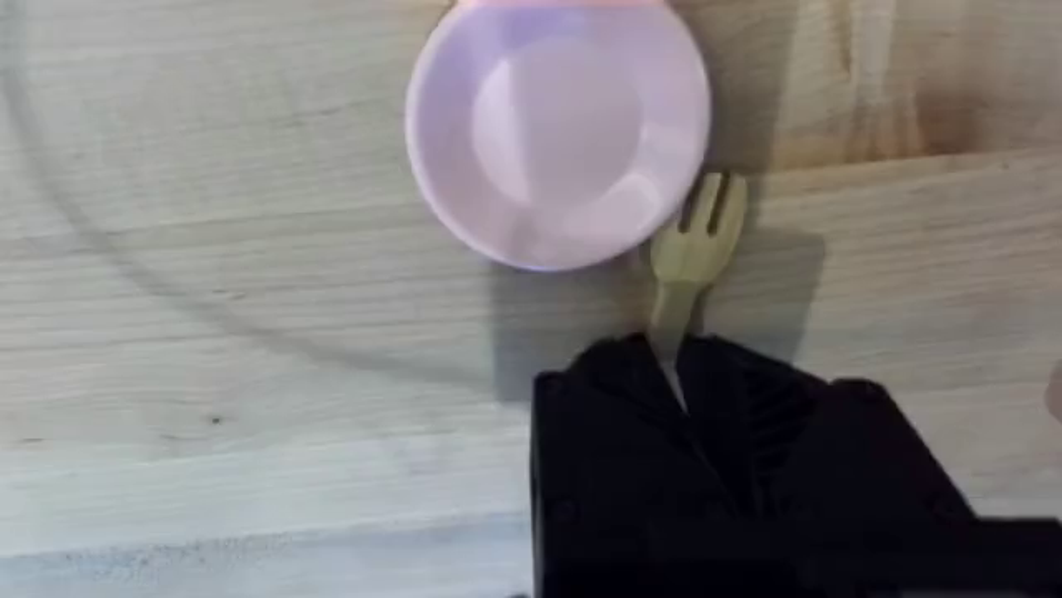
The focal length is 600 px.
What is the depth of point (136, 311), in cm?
19.3
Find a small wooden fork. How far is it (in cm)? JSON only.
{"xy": [697, 233], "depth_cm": 19.0}
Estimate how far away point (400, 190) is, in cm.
17.6
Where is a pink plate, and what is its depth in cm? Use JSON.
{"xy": [558, 135], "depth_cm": 16.4}
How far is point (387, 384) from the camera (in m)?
0.213
